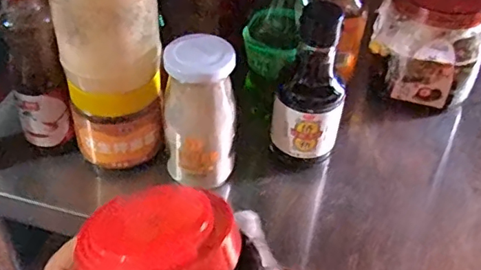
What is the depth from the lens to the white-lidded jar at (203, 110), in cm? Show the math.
Edge pixels: (199, 33), (199, 187)
Physical size across the view ≈ 11.4 cm
Size in pixels = 187 − 33 = 154 px
Focal length ≈ 520 px
Depth = focal length × physical size / size in pixels = 520 × 11.4 / 154 = 38.5 cm
